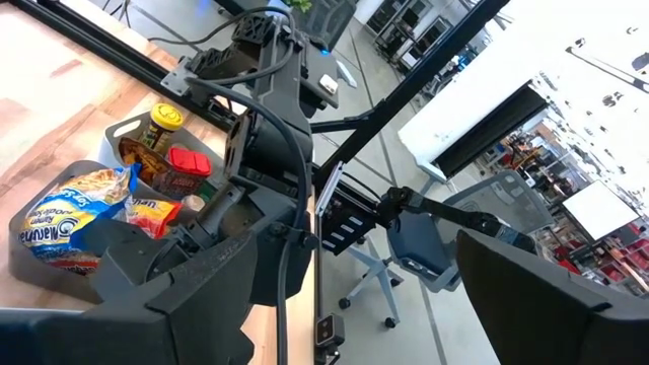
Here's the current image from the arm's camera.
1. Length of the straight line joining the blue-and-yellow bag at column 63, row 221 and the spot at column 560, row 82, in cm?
531.0 cm
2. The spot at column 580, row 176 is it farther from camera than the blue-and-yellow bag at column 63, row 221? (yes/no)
yes
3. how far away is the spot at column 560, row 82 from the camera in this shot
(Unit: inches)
167.1 in
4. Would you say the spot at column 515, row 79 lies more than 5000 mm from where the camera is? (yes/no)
no
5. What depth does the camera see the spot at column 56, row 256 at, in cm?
33.3 cm
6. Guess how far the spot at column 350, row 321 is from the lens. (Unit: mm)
1875 mm
